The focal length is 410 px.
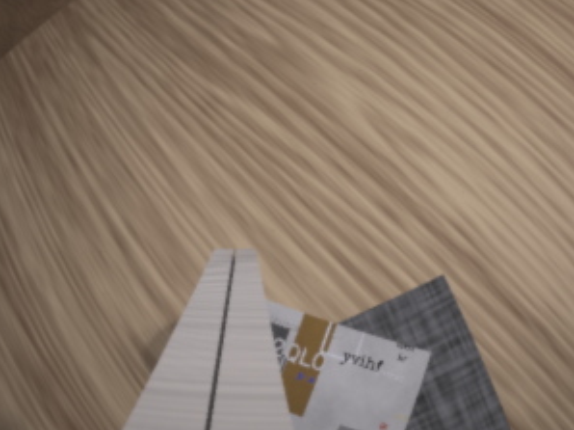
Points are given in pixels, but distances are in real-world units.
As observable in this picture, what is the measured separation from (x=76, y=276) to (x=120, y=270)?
2.03 inches

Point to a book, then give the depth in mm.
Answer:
(345,407), 297 mm

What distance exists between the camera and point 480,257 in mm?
337

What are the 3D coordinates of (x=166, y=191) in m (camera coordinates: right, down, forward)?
(-0.118, -0.022, 0.384)

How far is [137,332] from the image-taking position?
0.340 meters

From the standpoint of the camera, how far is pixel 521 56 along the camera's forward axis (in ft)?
1.336

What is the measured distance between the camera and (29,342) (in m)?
0.342

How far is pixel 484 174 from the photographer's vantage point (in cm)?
36.3

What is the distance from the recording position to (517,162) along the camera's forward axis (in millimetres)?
364

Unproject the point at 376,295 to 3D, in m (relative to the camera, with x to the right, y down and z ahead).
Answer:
(0.076, 0.069, 0.336)

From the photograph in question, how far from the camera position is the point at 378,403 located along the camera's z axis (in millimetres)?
296

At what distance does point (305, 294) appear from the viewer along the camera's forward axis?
1.120ft
